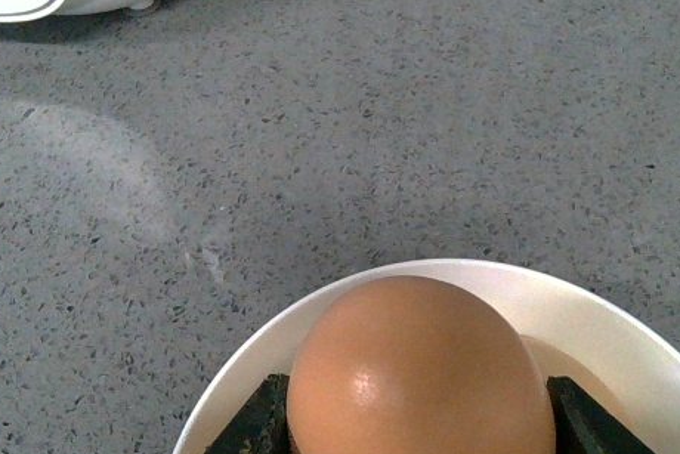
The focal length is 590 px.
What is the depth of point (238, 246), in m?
0.203
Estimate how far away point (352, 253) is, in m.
0.199
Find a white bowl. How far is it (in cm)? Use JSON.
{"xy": [673, 408], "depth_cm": 12.4}
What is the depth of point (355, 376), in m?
0.082
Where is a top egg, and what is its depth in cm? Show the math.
Location: (420, 413)
Opposite edges: (291, 431), (553, 431)
Span in the image = 553 - 291 = 262 px
Real span ~ 3.7 cm
Depth = focal length * real span / span in the image = 590 * 3.7 / 262 = 8.3 cm
